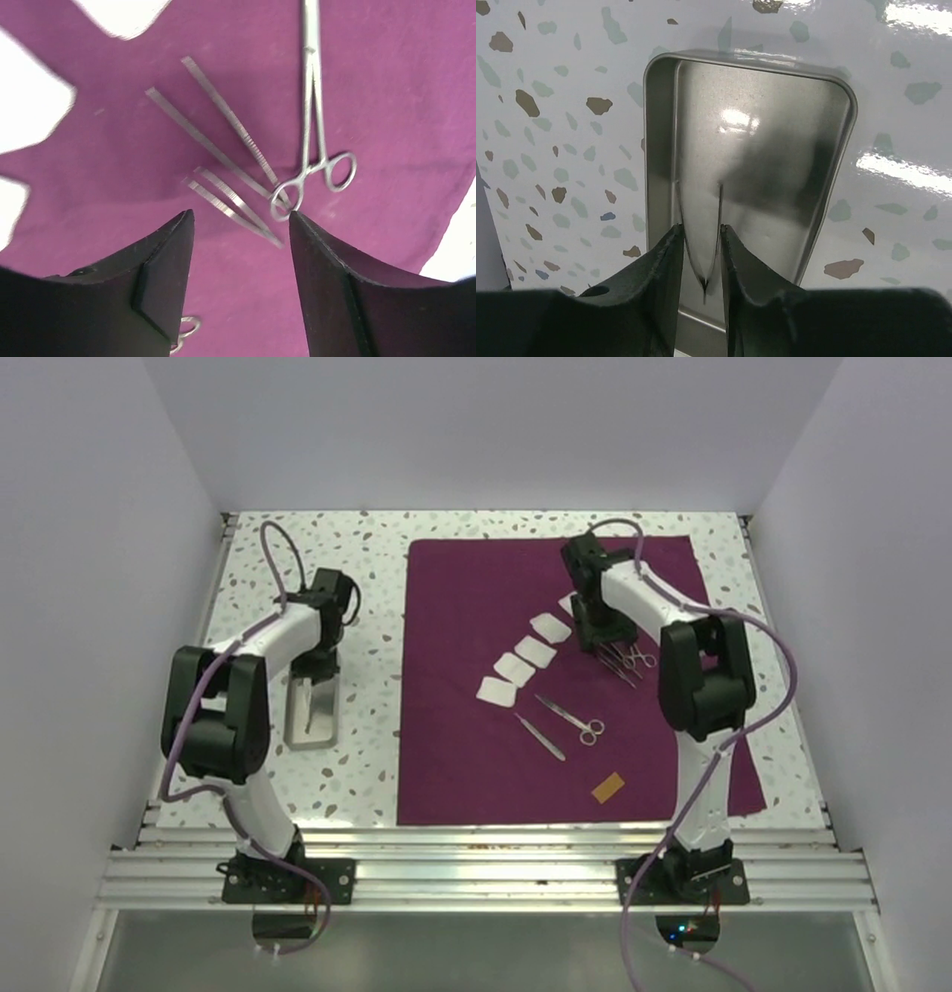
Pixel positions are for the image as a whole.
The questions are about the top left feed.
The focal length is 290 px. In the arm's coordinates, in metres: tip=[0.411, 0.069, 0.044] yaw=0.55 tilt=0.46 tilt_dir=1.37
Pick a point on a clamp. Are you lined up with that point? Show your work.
Clamp: pixel (307, 111)
Where the gripper would land: (226, 189)
Gap right in the picture: about 0.046 m
Gap up in the picture: about 0.044 m
Picture right, in the arm's axes = (cos(yaw), sin(yaw)) = (cos(0.55), sin(0.55)) = (0.853, 0.523)
Picture up, in the arm's axes = (-sin(yaw), cos(yaw)) = (-0.523, 0.853)
Move = gap right * picture right + gap up * picture up = 0.046 * (0.853, 0.523) + 0.044 * (-0.523, 0.853) = (0.016, 0.062) m
Target = tip + move = (0.411, 0.069) + (0.016, 0.062) = (0.427, 0.131) m
Length of the move = sqrt(0.016^2 + 0.062^2) = 0.064 m
Lined up (within 0.02 m)? 0.064 >= 0.02, so no
